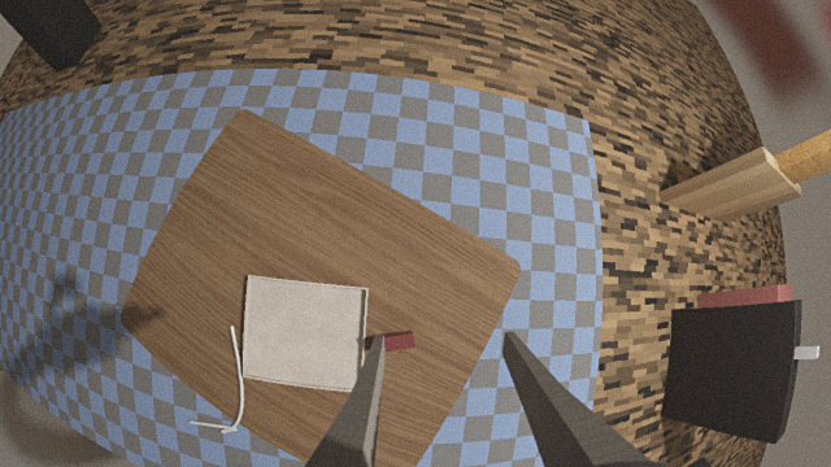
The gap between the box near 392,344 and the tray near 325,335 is 0.4 inches.
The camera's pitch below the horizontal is 76 degrees.
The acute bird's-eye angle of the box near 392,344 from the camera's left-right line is 9 degrees.
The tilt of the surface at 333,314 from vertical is 90 degrees.
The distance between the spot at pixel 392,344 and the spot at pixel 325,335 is 3.9 inches.
